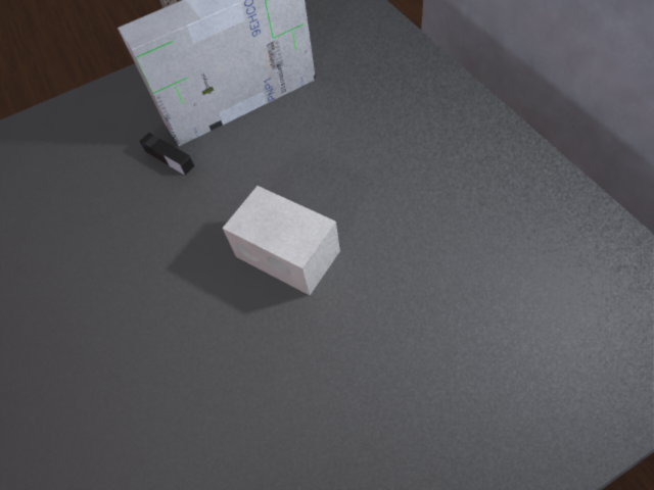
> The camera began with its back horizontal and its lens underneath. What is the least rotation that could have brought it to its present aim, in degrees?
32
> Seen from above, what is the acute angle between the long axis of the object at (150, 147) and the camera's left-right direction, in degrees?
36
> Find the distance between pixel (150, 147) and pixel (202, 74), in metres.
0.12
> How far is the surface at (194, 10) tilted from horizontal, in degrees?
0
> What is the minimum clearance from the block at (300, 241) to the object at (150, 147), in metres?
0.13
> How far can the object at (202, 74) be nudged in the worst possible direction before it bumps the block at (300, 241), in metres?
0.17
